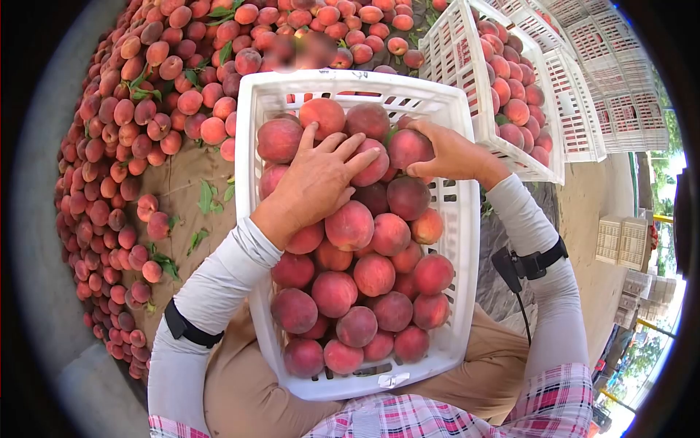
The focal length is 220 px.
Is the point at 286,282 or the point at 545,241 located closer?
the point at 545,241

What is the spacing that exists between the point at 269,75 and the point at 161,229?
1.605ft

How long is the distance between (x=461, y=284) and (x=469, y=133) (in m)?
0.252

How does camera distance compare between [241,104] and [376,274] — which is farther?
[376,274]

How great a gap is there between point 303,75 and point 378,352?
0.451 meters

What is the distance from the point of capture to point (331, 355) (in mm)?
322

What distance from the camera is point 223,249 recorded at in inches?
8.15

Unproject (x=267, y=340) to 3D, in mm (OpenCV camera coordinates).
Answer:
(-115, 158, 263)

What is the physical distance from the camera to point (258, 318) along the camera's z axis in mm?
257

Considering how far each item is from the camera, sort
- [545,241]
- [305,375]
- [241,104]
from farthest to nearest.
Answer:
[305,375]
[241,104]
[545,241]

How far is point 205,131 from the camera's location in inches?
16.65

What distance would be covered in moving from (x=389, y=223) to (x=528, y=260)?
212 mm

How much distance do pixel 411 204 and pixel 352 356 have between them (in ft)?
0.867

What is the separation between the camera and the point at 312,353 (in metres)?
0.321

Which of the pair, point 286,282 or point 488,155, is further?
point 286,282

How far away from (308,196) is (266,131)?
0.120 metres

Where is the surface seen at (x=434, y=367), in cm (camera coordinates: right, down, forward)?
(15.2, 25.9, 32.9)

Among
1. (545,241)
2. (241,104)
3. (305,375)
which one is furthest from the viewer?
(305,375)

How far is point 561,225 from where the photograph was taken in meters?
0.746

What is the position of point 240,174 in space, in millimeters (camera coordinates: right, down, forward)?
(-133, -61, 241)

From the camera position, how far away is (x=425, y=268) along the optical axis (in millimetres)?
346

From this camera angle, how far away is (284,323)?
290 millimetres

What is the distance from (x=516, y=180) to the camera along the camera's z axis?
0.709ft
